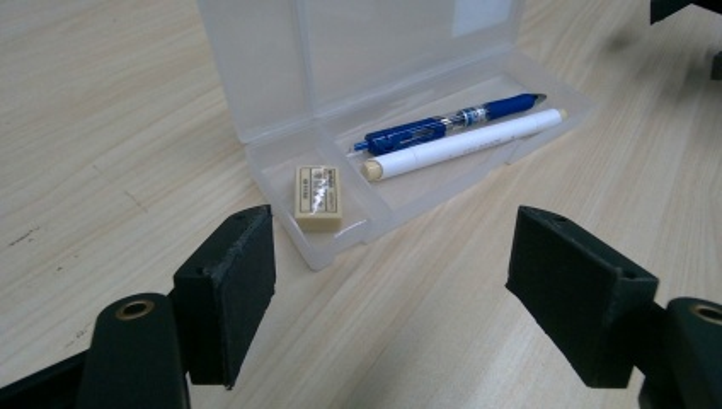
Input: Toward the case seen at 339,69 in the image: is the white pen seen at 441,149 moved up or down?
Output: up
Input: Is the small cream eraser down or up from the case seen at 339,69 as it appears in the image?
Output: down
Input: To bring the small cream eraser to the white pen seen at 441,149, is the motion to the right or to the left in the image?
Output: right
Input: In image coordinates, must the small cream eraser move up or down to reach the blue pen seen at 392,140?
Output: up
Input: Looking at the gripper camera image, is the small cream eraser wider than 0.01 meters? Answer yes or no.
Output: Yes
